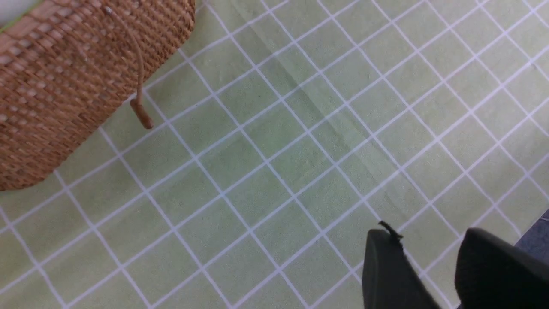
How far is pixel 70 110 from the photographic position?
10.99 inches

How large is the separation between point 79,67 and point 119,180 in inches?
3.84

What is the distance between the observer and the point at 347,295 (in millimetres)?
318

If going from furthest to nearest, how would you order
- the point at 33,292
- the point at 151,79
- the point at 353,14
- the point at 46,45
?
the point at 353,14 → the point at 151,79 → the point at 33,292 → the point at 46,45

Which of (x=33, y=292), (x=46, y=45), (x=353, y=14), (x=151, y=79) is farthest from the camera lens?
(x=353, y=14)

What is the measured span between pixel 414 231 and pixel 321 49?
194 millimetres

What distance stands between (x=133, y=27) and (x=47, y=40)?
0.215ft

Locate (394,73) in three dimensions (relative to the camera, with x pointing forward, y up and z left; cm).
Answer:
(39.0, 8.6, -11.7)

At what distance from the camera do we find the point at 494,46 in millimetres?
420

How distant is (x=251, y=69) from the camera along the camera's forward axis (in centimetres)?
36.5

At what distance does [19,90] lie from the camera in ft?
0.75

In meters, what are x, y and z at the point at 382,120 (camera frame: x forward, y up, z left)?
(0.372, 0.037, -0.100)

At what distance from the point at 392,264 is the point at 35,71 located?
0.764 feet

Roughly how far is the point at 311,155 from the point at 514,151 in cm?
20.4

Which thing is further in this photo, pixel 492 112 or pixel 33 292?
pixel 492 112

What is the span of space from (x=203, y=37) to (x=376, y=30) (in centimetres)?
17.7

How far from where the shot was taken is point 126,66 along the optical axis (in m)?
0.30

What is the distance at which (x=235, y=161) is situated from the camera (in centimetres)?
33.6

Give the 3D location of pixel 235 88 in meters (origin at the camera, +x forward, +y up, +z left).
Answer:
(0.356, 0.065, 0.039)

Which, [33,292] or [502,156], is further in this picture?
[502,156]

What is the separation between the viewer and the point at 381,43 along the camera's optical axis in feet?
1.31

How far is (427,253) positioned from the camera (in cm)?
33.9

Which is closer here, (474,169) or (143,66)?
(143,66)
